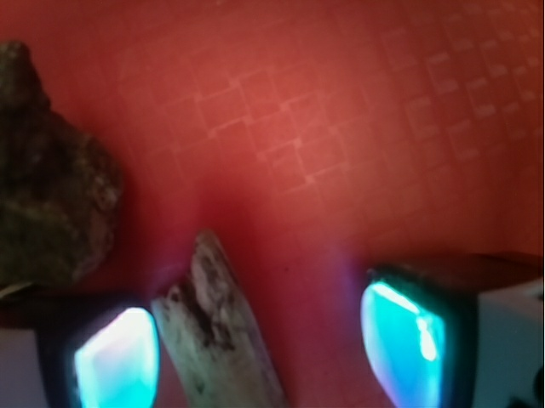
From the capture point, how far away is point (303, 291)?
0.083 m

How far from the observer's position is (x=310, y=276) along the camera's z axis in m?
0.083

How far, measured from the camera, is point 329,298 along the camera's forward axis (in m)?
0.083
